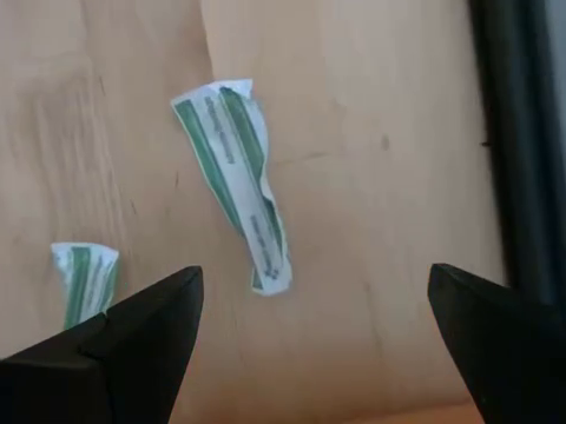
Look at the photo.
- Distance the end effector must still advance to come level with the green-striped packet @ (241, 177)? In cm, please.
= 5.6
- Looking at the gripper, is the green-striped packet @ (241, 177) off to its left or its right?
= left
